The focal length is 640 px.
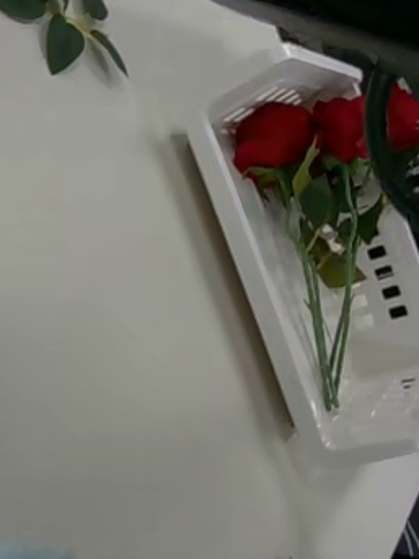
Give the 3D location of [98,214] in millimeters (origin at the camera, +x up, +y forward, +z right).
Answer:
(47, 462, -81)

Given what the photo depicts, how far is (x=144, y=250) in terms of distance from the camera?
49.7 centimetres

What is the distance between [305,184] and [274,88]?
0.096 metres

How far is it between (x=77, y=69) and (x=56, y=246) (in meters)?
0.167

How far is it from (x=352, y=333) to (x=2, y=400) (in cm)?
54.2

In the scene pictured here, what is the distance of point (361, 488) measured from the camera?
714 millimetres

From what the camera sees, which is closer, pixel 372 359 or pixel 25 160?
pixel 25 160

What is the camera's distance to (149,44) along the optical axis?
0.612 m

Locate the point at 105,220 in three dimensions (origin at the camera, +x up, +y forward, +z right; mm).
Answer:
(43, 466, -76)

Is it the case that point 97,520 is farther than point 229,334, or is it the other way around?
point 229,334

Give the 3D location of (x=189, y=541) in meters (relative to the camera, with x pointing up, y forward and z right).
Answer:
(-0.182, 0.435, -0.013)

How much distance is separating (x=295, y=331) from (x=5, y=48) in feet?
1.276

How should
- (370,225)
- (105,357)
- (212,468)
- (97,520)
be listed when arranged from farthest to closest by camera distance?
(370,225)
(212,468)
(105,357)
(97,520)

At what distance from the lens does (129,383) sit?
43.2 centimetres

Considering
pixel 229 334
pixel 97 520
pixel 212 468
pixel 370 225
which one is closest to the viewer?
pixel 97 520

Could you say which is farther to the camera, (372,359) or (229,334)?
(372,359)

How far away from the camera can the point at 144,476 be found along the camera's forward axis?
16.36 inches

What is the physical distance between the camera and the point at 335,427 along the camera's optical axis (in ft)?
2.078

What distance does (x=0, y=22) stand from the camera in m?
0.435

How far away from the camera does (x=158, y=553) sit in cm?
40.5

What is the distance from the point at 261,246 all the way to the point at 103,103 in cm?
22.9

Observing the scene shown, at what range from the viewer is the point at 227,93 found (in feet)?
1.898

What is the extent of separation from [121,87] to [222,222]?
0.146 metres
